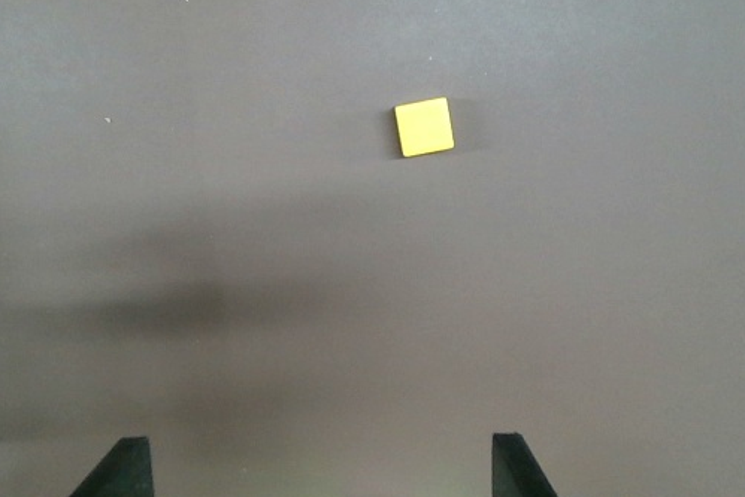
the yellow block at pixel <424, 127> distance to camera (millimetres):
558
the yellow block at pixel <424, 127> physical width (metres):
0.049
